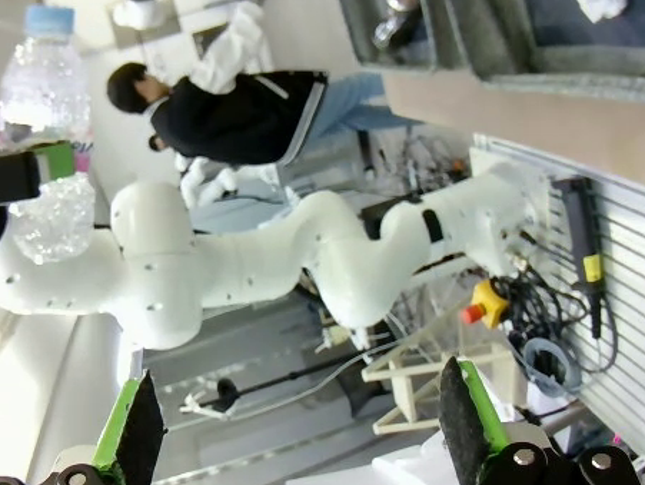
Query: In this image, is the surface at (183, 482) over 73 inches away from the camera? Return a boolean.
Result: true
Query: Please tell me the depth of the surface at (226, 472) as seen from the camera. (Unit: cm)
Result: The camera is separated from the surface at (226, 472) by 340.1 centimetres.
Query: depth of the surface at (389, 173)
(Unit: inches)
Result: The surface at (389, 173) sits 148.2 inches from the camera.
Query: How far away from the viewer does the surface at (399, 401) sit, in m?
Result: From the viewpoint of this photo, the surface at (399, 401) is 2.471 metres away.
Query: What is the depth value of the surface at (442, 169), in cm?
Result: The surface at (442, 169) sits 294.9 centimetres from the camera.
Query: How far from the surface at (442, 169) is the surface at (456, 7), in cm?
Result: Between the surface at (456, 7) and the surface at (442, 169), the distance is 251.9 centimetres.
